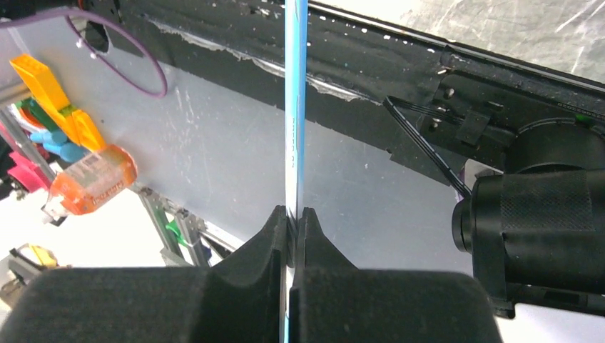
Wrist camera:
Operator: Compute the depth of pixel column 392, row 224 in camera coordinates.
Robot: Pixel column 392, row 224 appears at a camera distance of 40.0 cm.
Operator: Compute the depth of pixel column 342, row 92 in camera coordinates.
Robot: Pixel column 342, row 92 appears at a camera distance of 31.3 cm.
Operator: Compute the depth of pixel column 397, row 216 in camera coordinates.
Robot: Pixel column 397, row 216 appears at a camera distance of 38.6 cm.
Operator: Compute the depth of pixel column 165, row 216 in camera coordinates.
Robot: Pixel column 165, row 216 appears at a camera distance of 82.3 cm.
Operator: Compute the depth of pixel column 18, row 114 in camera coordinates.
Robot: Pixel column 18, row 114 appears at a camera distance of 76.4 cm.
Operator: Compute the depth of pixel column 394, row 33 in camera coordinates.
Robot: Pixel column 394, row 33 appears at a camera distance of 25.8 cm.
